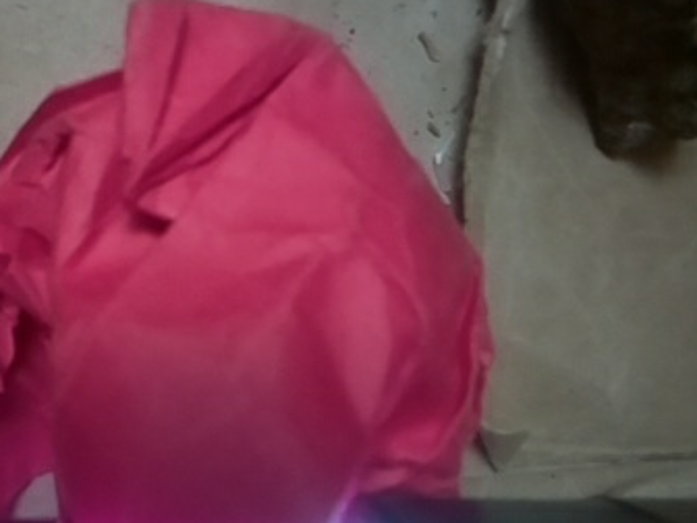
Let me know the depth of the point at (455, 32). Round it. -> 10 centimetres
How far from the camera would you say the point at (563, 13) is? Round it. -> 10 centimetres
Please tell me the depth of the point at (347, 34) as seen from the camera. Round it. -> 9 centimetres
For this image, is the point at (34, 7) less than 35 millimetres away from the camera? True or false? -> False
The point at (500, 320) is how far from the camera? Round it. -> 10 centimetres
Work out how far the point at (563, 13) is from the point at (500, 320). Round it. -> 4 centimetres
